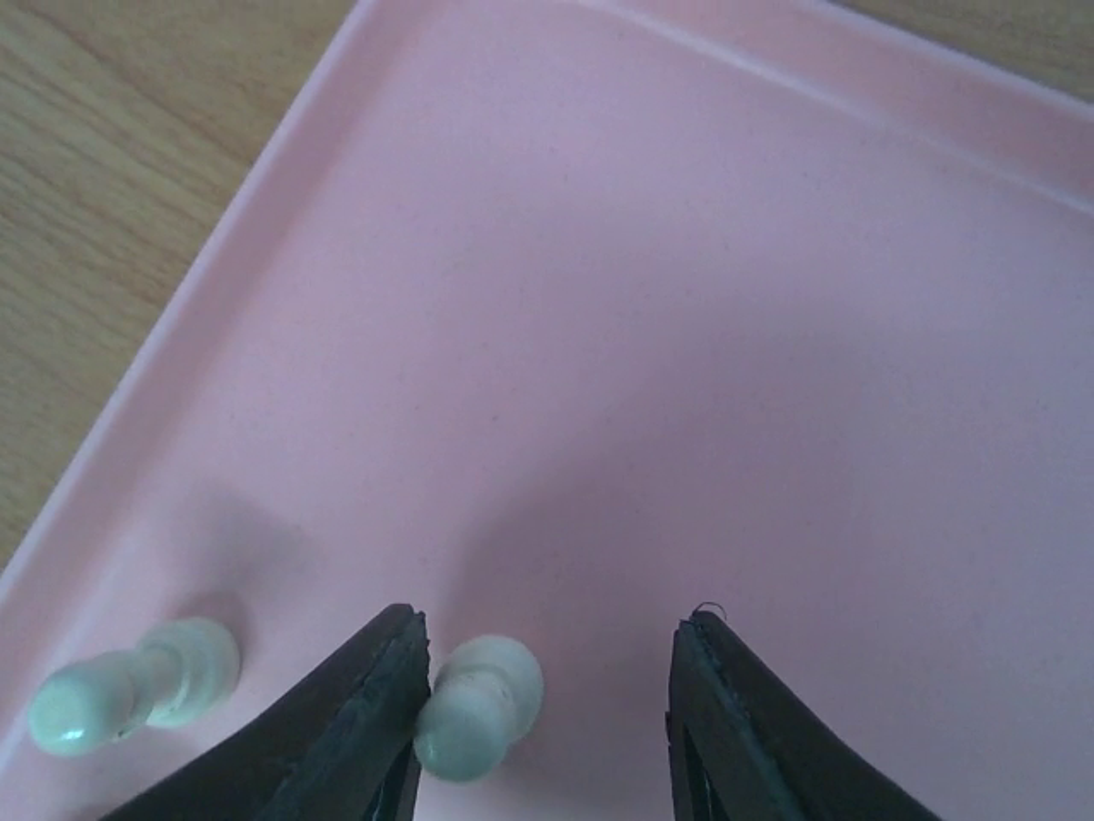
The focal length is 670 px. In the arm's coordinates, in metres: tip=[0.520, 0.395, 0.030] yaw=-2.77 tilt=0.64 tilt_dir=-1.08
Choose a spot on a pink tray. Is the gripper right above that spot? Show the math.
Pink tray: at (594, 320)
Going straight down, the gripper lands at: (559, 639)
Error right in the picture ≈ 0.006 m
Error up in the picture ≈ 0.050 m
Picture right, in the arm's axes = (cos(yaw), sin(yaw)) = (cos(-2.77), sin(-2.77)) = (-0.932, -0.363)
Picture up, in the arm's axes = (-sin(yaw), cos(yaw)) = (0.363, -0.932)
Move = error right * picture right + error up * picture up = 0.006 * (-0.932, -0.363) + 0.050 * (0.363, -0.932) = (0.013, -0.049) m
Target = tip + move = (0.520, 0.395) + (0.013, -0.049) = (0.533, 0.346) m
Length of the move = sqrt(0.013^2 + (-0.049)^2) = 0.051 m
Lined up (within 0.02 m)? 0.051 >= 0.02, so no
